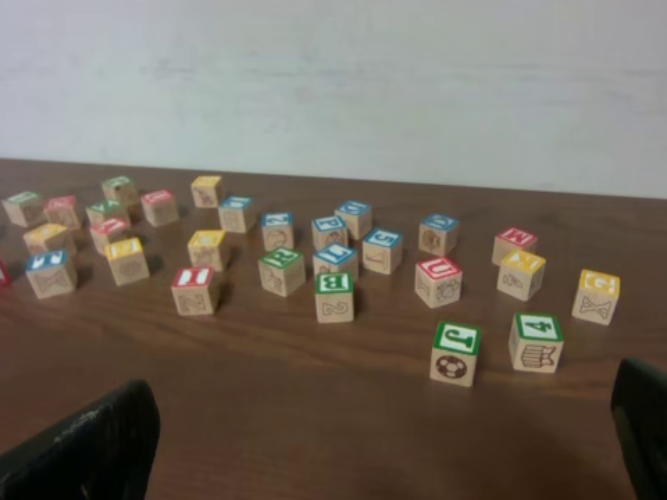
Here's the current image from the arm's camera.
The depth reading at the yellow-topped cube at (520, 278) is 39.1 cm.
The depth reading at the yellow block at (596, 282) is 37.0 cm.
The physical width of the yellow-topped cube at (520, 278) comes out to 3.7 cm.
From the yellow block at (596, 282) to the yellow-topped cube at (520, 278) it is 6.0 cm.
